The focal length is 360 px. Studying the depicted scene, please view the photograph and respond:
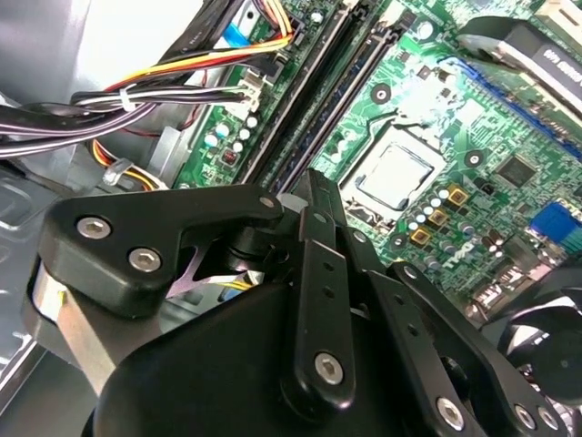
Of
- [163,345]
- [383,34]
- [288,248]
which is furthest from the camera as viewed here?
[383,34]

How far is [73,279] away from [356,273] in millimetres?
75

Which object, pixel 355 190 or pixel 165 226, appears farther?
pixel 355 190

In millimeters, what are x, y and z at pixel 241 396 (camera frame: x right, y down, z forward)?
(-8, 30, 60)

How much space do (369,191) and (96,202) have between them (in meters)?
0.184

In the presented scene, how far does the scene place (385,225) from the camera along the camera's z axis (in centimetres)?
25.2

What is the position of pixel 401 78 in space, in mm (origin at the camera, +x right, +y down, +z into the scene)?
(64, -78, 205)

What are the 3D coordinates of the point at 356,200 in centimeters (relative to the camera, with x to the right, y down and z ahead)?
(4.5, -1.0, 24.1)

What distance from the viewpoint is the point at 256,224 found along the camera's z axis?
0.113 meters

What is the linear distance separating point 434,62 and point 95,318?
0.675 feet

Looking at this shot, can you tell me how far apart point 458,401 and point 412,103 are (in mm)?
179

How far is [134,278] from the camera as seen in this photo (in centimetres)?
6.9

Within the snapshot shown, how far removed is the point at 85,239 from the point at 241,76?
0.514 feet

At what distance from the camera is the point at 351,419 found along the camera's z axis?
0.065 m

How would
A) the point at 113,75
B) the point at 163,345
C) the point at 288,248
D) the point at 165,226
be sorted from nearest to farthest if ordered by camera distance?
the point at 163,345 → the point at 165,226 → the point at 288,248 → the point at 113,75

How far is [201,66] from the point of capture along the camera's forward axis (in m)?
0.156

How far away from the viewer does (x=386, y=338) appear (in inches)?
3.33

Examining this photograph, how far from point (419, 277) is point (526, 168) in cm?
15.8

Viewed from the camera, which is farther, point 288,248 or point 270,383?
point 288,248

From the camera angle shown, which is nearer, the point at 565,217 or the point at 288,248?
the point at 288,248

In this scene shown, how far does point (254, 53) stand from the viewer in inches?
6.38

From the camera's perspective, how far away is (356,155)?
0.227 m

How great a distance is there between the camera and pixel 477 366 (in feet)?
0.310
